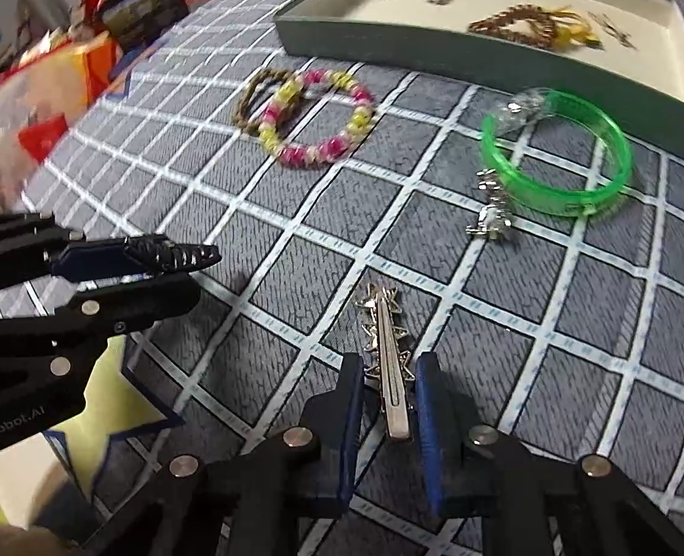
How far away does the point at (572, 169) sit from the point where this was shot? 0.150 m
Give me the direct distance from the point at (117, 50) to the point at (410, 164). 0.742 m
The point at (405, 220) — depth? 0.160 m
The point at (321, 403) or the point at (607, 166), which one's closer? the point at (321, 403)
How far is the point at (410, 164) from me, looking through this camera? 0.172 m
